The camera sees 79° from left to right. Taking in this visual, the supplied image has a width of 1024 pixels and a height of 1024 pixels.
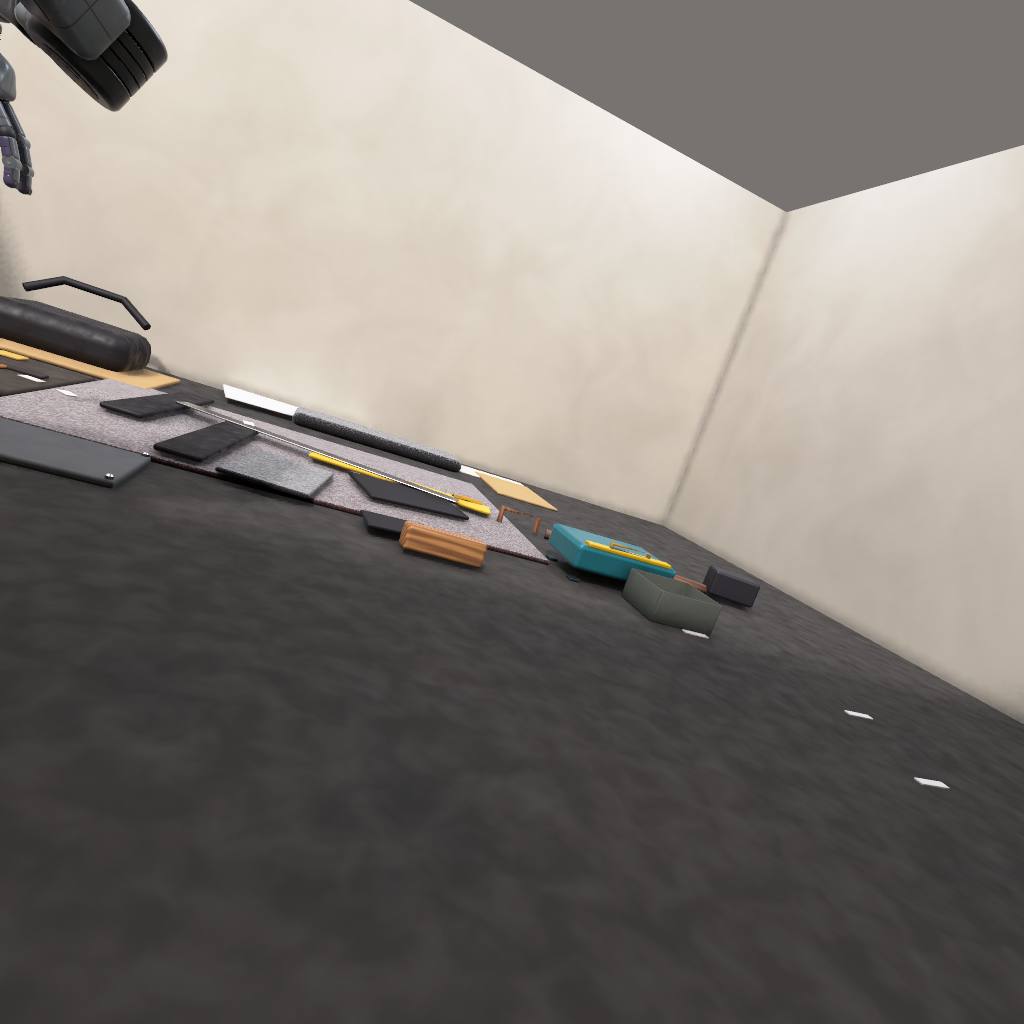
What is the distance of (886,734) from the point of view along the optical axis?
42.44 inches

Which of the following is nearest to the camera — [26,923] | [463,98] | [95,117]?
[26,923]

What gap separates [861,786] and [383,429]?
2.239m

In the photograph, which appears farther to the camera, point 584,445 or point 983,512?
point 584,445

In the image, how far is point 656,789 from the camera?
25.11 inches

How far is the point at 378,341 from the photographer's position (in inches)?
101.72

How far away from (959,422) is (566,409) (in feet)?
4.944

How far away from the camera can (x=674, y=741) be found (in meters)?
0.762

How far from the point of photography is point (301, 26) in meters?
2.237

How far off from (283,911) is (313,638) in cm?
36.3

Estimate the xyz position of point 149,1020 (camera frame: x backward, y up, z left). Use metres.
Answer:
(-0.286, -0.235, 0.167)

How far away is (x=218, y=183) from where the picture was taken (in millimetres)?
2290

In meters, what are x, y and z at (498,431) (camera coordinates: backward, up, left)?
(-2.824, 0.367, 0.062)

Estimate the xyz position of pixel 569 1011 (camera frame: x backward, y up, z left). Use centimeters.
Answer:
(-36.3, -29.2, -3.4)

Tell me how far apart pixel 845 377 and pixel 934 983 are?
7.371 feet

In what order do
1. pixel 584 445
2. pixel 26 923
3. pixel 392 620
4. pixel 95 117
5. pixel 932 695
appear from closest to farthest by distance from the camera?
1. pixel 26 923
2. pixel 392 620
3. pixel 932 695
4. pixel 95 117
5. pixel 584 445

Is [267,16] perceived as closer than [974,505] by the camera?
No

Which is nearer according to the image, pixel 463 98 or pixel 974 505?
pixel 974 505

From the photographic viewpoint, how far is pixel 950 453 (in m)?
1.887

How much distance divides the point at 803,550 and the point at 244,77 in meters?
2.668

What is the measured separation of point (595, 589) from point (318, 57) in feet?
7.338

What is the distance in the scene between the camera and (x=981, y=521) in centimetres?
175.1

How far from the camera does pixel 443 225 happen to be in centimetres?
253.8
